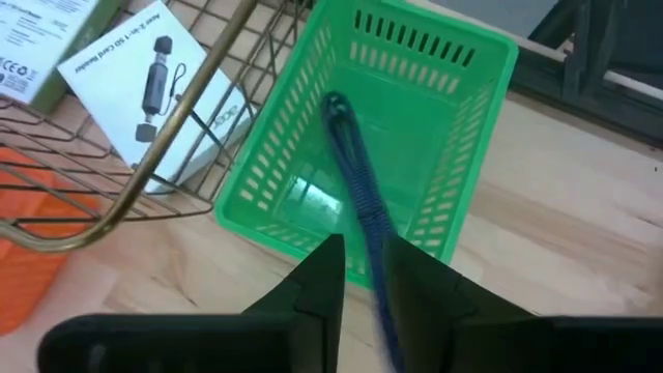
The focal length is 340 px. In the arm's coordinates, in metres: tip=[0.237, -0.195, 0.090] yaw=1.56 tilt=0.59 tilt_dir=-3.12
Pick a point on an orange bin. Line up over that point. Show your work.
Orange bin: pixel (31, 267)
Spot straight below the gripper: (352, 256)
Gap right in the picture ≈ -0.179 m
Gap up in the picture ≈ -0.007 m
Picture right, in the arm's axes = (cos(yaw), sin(yaw)) = (cos(1.56), sin(1.56)) = (0.011, 1.000)
Picture up, in the arm's axes = (-sin(yaw), cos(yaw)) = (-1.000, 0.011)
Move = gap right × picture right + gap up × picture up = -0.179 × (0.011, 1.000) + (-0.007) × (-1.000, 0.011) = (0.005, -0.179) m
New position = tip + move = (0.237, -0.195) + (0.005, -0.179) = (0.242, -0.374) m
Distance to move = √(0.005² + (-0.179)²) = 0.179 m
Lined up to begin with (within 0.02 m)? 0.179 ≥ 0.02, so no
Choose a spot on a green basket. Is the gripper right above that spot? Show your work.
Green basket: pixel (418, 65)
Spot straight below the gripper: (352, 256)
Gap right in the picture ≈ 0.043 m
Gap up in the picture ≈ 0.119 m
Picture right, in the arm's axes = (cos(yaw), sin(yaw)) = (cos(1.56), sin(1.56)) = (0.011, 1.000)
Picture up, in the arm's axes = (-sin(yaw), cos(yaw)) = (-1.000, 0.011)
Move = gap right × picture right + gap up × picture up = 0.043 × (0.011, 1.000) + 0.119 × (-1.000, 0.011) = (-0.119, 0.044) m
New position = tip + move = (0.237, -0.195) + (-0.119, 0.044) = (0.118, -0.151) m
Distance to move = √((-0.119)² + 0.044²) = 0.127 m
Lined up (within 0.02 m)? 0.127 ≥ 0.02, so no
